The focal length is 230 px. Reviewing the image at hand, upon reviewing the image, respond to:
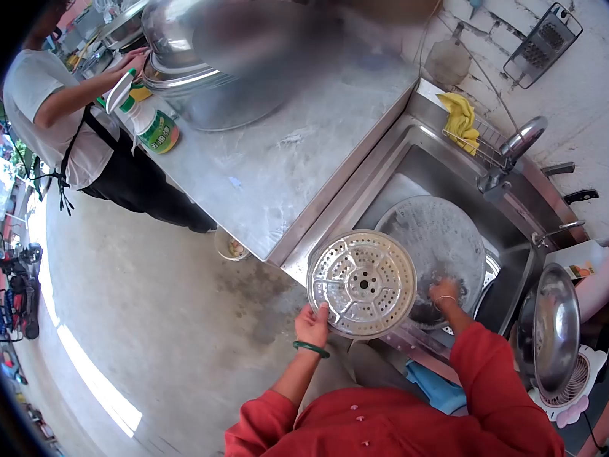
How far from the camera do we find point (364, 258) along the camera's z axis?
48.4cm

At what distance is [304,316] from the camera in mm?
446

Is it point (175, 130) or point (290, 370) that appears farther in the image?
point (175, 130)

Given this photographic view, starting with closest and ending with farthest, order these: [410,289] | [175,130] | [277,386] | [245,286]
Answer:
1. [277,386]
2. [175,130]
3. [410,289]
4. [245,286]

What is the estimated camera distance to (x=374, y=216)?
70.7cm

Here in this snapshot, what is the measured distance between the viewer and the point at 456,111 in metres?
0.43

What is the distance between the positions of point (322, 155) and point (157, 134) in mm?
329

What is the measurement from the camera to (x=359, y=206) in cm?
52.8

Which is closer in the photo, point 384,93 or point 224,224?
point 224,224

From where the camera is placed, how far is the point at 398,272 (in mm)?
473

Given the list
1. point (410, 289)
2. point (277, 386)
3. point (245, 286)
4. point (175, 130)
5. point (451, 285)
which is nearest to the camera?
point (277, 386)

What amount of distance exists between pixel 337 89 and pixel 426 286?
1.765ft

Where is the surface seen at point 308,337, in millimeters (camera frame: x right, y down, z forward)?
(3, 204, 405)

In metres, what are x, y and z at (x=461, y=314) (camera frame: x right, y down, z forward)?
(0.343, 0.193, 0.406)

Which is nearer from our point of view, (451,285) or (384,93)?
(384,93)

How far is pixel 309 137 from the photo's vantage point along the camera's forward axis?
0.41 meters

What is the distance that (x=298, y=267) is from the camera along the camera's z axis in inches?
19.55

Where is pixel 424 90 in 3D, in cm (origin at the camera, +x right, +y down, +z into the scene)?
(30.7, -37.1, 47.9)

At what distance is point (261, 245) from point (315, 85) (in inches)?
14.12

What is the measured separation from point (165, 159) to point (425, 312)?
740 millimetres

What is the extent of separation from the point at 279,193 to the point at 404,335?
1.280ft

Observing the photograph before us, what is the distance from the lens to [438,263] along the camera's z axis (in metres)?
0.55

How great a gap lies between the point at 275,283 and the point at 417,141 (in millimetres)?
1012
